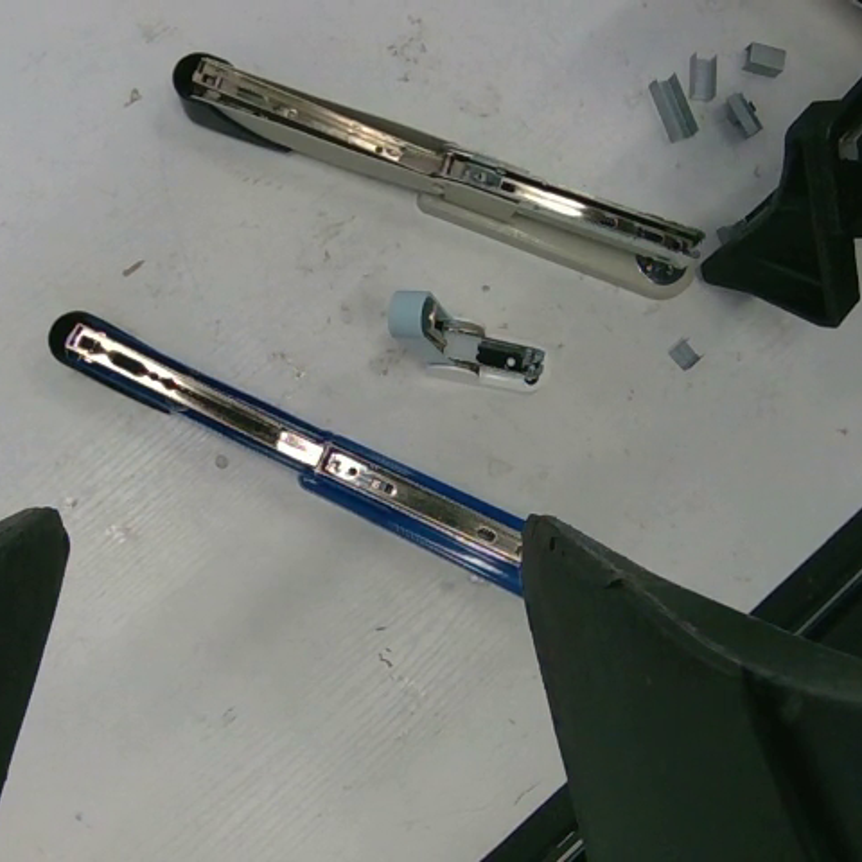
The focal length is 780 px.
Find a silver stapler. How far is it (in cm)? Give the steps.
Location: (598, 237)
Opposite edges: (175, 84), (692, 270)
Size in the image = √((692 − 175)² + (270 − 84)²) = 549 px
Real size ≈ 27.8 cm
Distance from the camera = focal length × real size ÷ size in the image = 780 × 27.8 ÷ 549 = 39.5 cm
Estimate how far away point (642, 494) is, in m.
0.411
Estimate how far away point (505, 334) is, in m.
0.413
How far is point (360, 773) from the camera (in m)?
0.390
